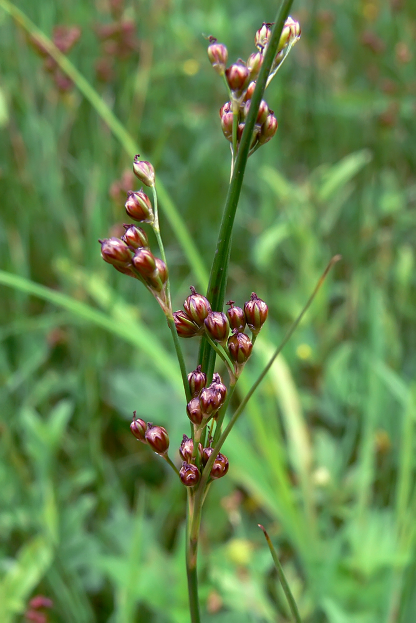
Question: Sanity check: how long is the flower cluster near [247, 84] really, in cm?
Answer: 1.3 cm

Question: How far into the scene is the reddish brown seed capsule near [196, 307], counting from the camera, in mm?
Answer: 81 mm

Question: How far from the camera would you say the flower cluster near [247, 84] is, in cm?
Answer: 8.3 cm

